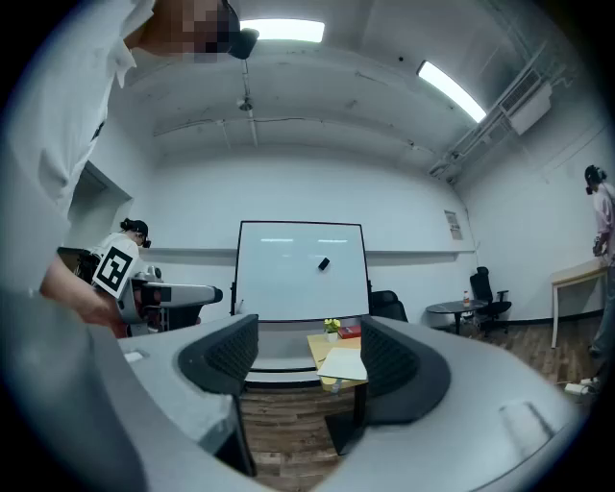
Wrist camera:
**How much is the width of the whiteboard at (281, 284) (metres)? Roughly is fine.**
Somewhere near 1.2 m.

